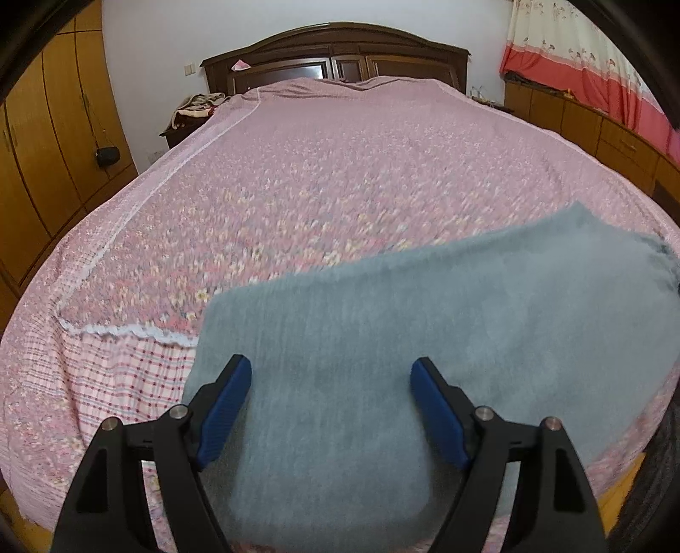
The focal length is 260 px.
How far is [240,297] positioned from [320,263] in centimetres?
5.6

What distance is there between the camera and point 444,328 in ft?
0.42

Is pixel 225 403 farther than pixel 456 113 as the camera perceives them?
No

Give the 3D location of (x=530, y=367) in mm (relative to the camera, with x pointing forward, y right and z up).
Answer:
(104, 108, -41)

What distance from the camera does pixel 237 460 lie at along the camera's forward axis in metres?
0.09

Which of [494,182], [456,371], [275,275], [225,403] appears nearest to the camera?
[225,403]

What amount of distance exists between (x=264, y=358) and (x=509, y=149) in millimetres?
510

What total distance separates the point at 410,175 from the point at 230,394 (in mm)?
267

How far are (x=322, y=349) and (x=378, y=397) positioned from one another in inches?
1.45

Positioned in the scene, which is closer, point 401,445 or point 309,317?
point 401,445

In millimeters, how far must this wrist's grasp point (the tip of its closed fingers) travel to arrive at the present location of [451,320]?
69

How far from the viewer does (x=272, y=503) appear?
0.257ft

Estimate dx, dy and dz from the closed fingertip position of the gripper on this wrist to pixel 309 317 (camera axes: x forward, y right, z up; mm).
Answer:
(10, -10, 20)

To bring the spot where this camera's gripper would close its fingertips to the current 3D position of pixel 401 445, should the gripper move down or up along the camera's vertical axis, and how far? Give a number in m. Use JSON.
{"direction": "down", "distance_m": 0.030}

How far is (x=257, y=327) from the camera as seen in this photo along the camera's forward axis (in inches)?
5.47

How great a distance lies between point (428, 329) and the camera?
0.13 m

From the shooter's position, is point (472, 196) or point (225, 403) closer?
point (225, 403)

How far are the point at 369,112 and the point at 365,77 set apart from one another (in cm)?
136.6

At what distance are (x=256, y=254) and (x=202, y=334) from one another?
0.07 metres

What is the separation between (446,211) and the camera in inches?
7.99

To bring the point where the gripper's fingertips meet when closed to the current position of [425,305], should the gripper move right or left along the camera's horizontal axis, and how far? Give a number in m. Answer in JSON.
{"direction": "right", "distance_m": 0.054}

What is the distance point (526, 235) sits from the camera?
0.576 ft

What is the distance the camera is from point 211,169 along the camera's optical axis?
343mm

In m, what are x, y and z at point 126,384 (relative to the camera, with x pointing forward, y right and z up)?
(0.114, -0.121, -0.056)

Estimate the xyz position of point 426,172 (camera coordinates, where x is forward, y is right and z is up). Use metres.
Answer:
(0.262, 0.111, 0.134)

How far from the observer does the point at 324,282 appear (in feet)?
0.52

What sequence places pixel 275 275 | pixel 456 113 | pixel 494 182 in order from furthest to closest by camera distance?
pixel 456 113 → pixel 494 182 → pixel 275 275
